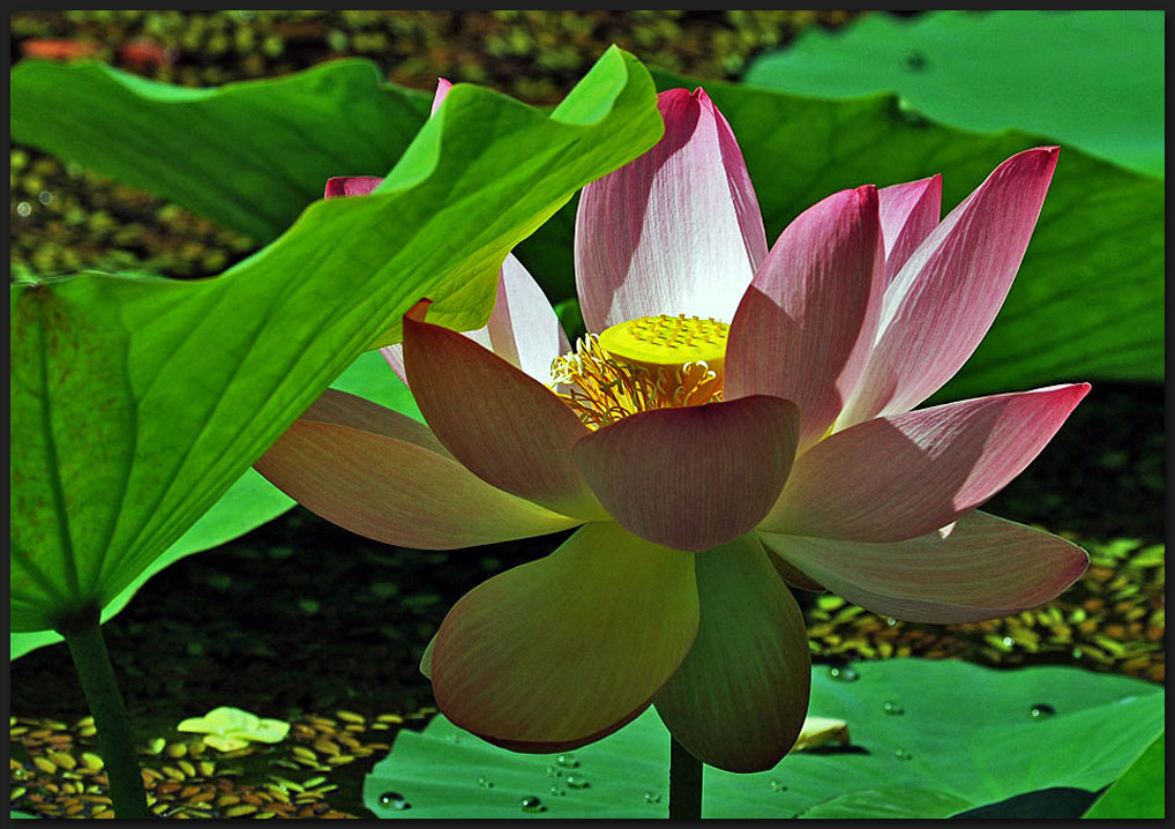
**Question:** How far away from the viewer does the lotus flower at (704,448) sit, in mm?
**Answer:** about 432 millimetres

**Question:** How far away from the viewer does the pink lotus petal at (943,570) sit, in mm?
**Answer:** about 475 millimetres

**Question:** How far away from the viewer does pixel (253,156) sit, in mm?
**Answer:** about 768 millimetres

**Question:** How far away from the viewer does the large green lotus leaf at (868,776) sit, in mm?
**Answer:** about 578 millimetres

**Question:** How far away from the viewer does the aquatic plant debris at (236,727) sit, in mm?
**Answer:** about 595 millimetres

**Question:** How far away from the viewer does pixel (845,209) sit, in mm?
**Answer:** about 442 millimetres

